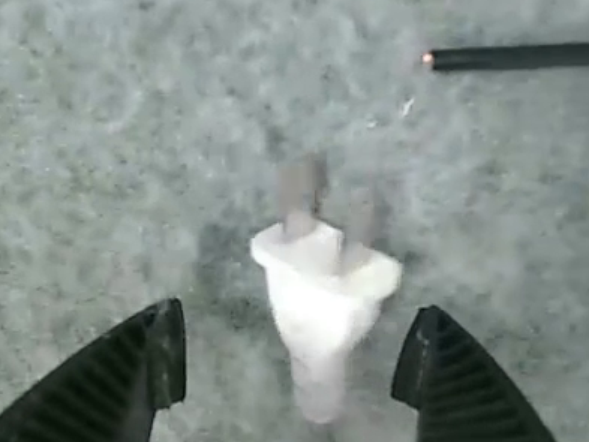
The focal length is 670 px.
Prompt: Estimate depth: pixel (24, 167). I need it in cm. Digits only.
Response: 12

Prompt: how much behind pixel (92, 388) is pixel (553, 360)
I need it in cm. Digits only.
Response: 4

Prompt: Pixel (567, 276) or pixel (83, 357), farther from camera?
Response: pixel (567, 276)

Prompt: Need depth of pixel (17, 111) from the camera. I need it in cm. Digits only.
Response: 12

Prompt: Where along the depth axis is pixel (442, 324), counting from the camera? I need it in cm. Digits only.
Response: 12

